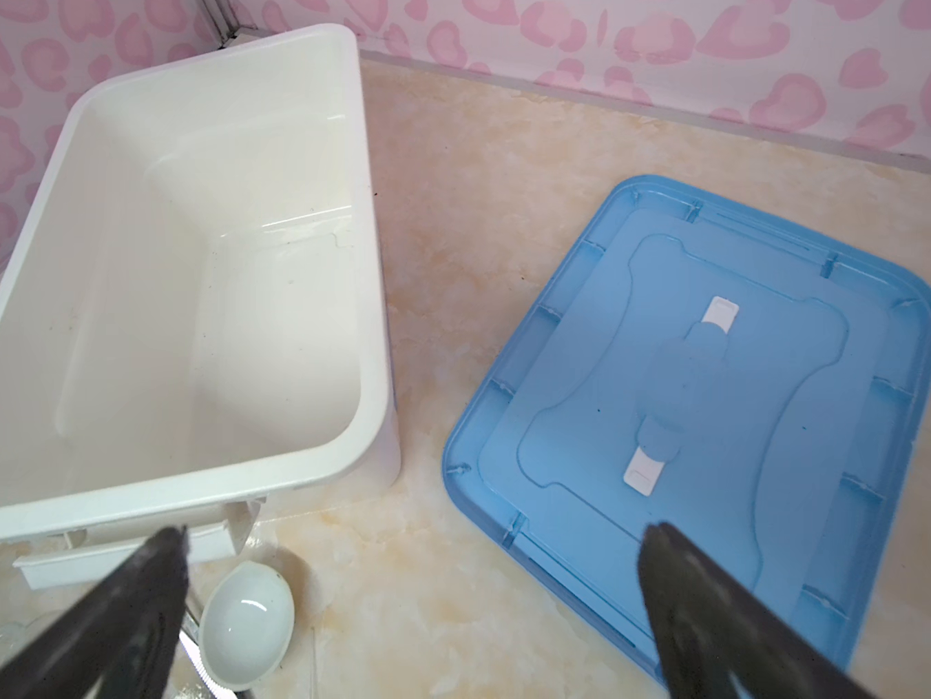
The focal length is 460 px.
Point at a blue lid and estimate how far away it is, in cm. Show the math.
Location: (706, 384)
Edges: (615, 644), (768, 215)
Size in pixels = √((768 - 615)² + (644 - 215)²) = 455 px
True size ≈ 33.4 cm
Depth = focal length × true size / size in pixels = 460 × 33.4 / 455 = 33.8 cm
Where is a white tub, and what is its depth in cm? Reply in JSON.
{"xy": [178, 376], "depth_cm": 41.0}
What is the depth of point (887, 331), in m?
0.341
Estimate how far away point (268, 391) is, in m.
0.404
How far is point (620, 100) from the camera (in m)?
0.526
